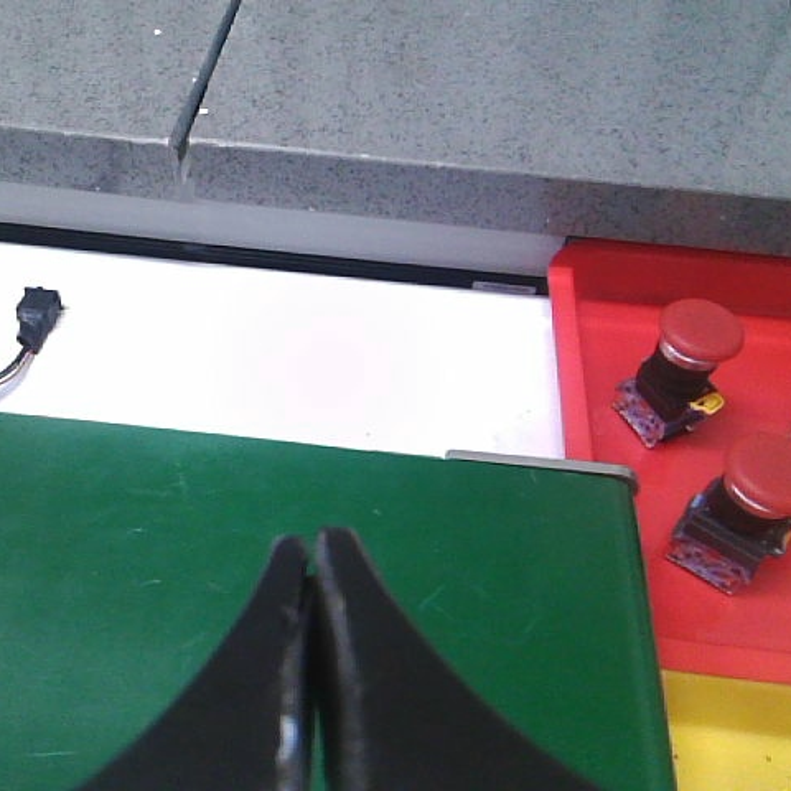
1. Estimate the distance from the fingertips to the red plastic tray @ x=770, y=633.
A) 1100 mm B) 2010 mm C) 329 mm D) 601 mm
C)
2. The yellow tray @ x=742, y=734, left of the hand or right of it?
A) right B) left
A)
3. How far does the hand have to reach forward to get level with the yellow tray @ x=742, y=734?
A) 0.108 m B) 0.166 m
B)
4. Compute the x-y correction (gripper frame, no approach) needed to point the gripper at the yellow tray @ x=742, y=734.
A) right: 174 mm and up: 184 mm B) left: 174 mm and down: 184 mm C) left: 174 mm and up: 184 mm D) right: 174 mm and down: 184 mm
D)
